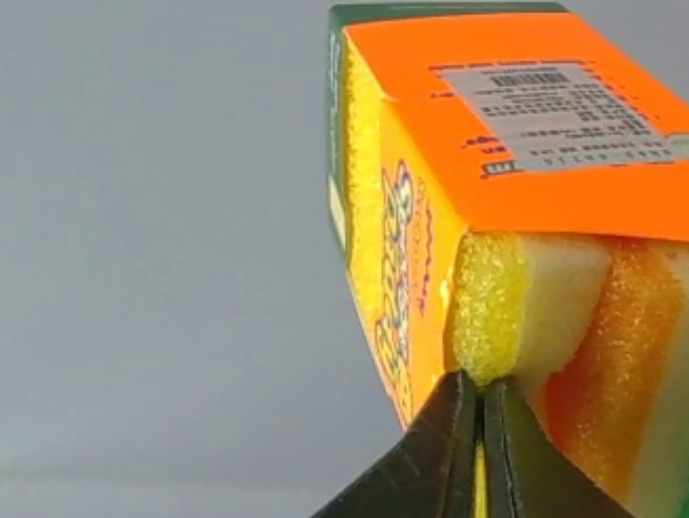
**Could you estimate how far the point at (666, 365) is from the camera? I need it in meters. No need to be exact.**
0.13 m

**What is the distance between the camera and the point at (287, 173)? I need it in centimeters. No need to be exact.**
61 cm

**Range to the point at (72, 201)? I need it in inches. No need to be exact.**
25 in

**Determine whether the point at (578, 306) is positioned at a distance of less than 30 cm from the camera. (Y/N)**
Y

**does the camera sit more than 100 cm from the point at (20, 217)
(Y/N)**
N

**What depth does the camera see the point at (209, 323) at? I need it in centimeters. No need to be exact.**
75 cm

